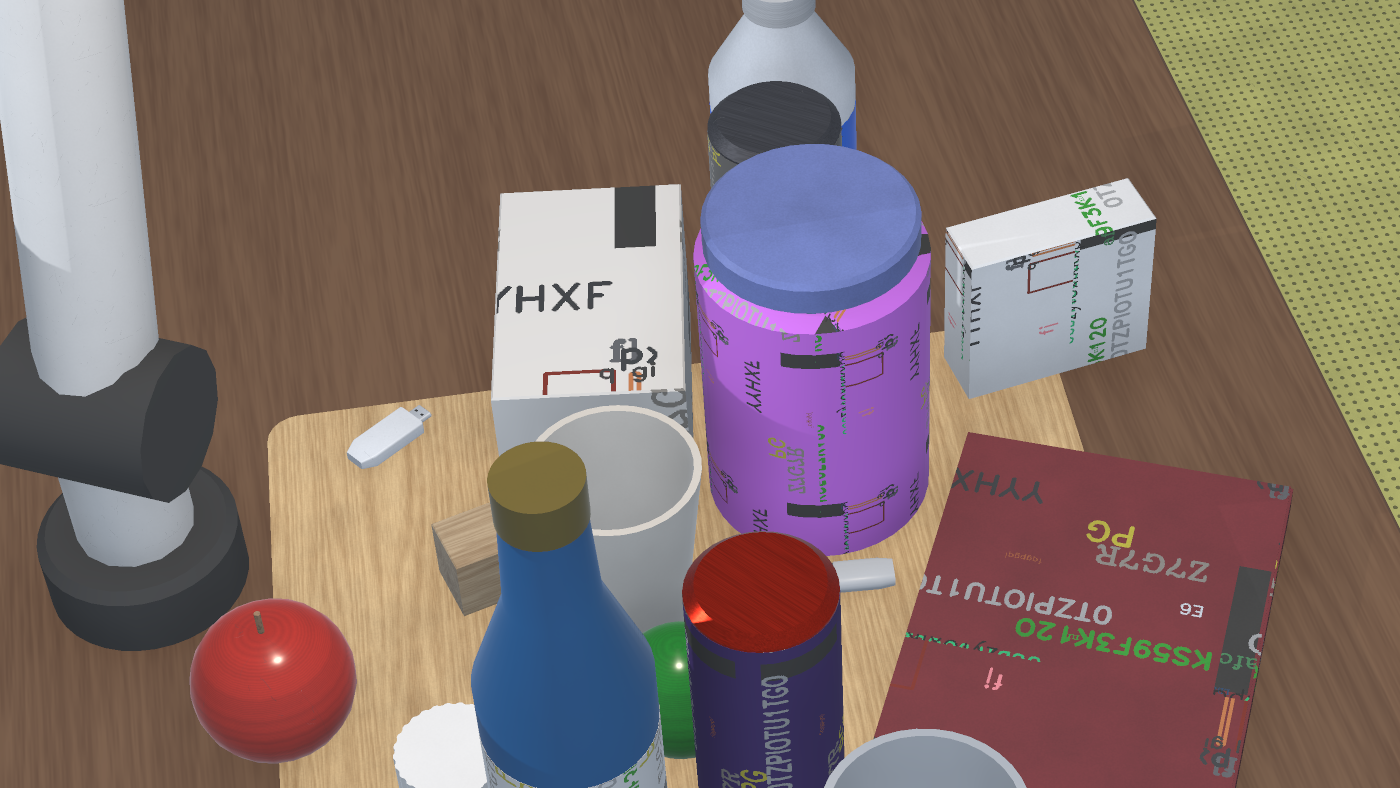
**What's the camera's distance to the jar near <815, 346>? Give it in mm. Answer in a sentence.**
I'd say 1046 mm.

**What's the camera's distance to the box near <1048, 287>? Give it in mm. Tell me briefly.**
Estimated at 1162 mm.

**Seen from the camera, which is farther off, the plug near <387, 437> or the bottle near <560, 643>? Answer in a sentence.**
I'd go with the plug.

